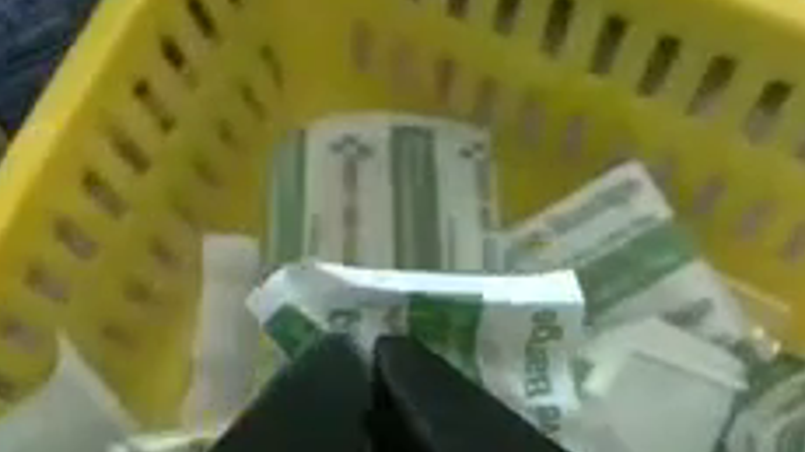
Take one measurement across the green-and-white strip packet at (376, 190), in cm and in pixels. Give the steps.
Physical size ≈ 3.3 cm
Opposite edges: (270, 186), (493, 195)
Size in the image = √((493 - 270)² + (195 - 186)²) = 223 px
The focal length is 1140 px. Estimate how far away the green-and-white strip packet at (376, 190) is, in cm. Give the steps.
Depth = focal length × physical size / size in the image = 1140 × 3.3 / 223 = 16.9 cm
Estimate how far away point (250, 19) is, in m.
0.165
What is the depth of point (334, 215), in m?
0.168
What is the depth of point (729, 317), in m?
0.159
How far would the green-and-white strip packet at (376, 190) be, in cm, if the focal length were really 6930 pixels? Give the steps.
Depth = focal length × physical size / size in the image = 6930 × 3.3 / 223 = 102.6 cm
